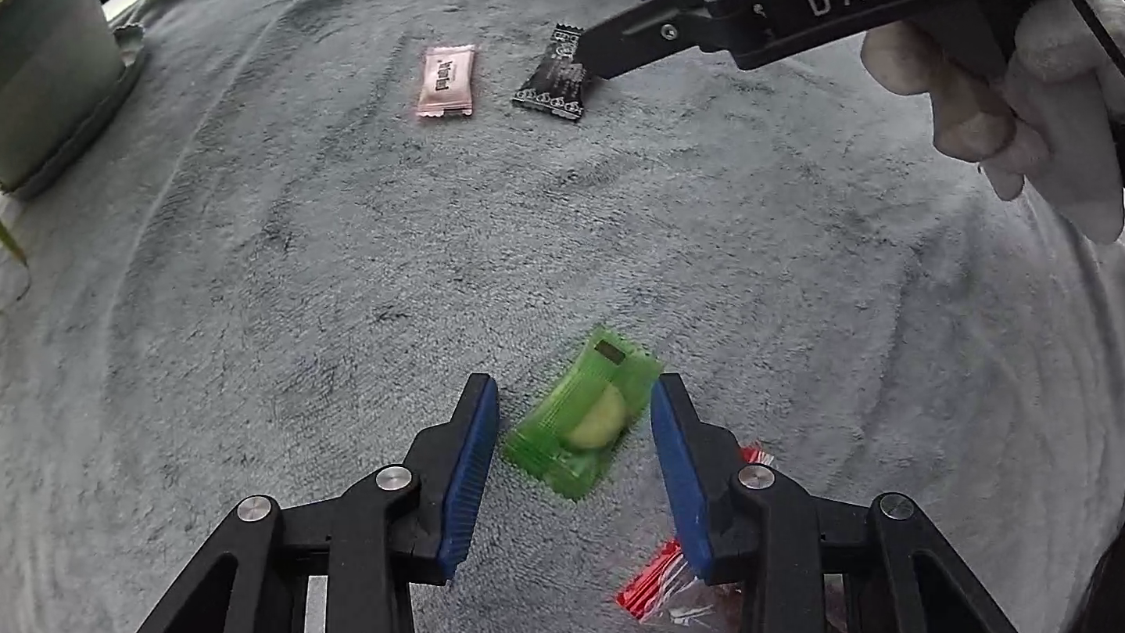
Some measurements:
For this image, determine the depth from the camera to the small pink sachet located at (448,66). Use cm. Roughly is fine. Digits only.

19

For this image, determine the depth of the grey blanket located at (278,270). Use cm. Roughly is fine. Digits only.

14

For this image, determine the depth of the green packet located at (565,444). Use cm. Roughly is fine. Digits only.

12

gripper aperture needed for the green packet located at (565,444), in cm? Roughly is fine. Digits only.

2

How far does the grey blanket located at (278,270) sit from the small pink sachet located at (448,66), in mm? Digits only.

108

